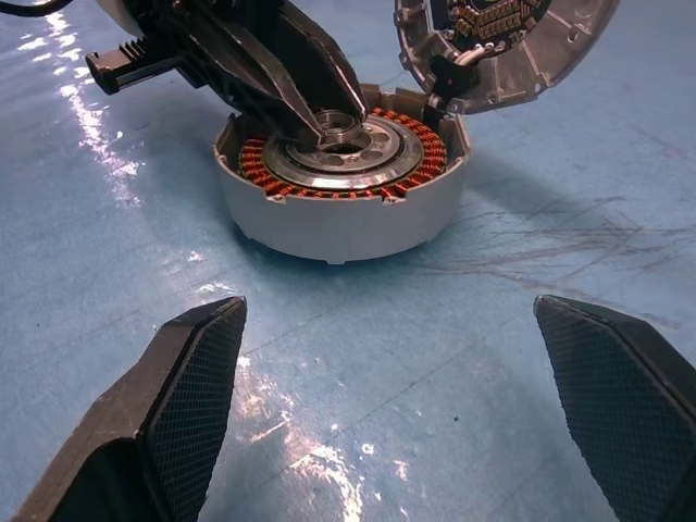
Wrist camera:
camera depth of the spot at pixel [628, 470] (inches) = 2.8
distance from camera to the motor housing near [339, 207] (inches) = 5.1
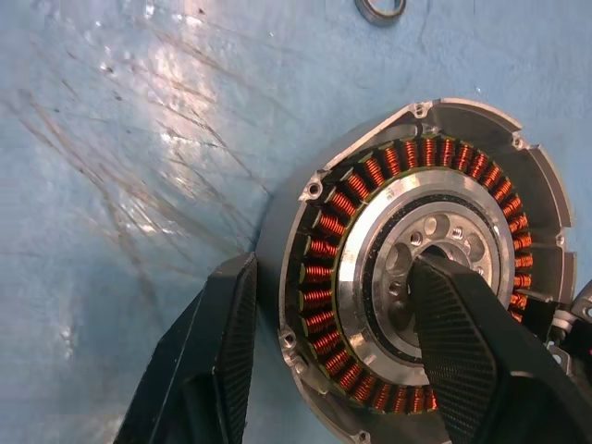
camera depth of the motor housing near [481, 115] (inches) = 4.3
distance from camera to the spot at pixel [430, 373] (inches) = 3.5
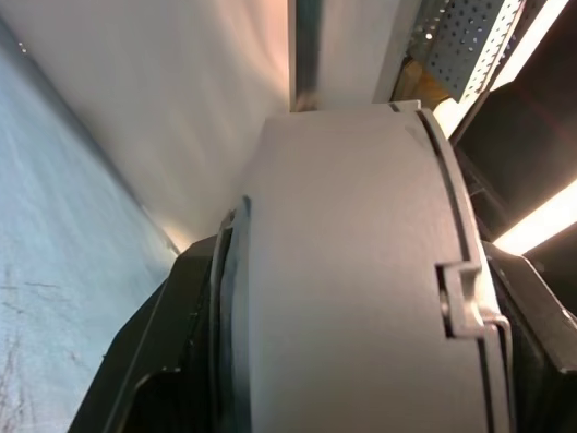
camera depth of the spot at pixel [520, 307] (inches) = 2.6
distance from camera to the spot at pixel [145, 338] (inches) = 2.5
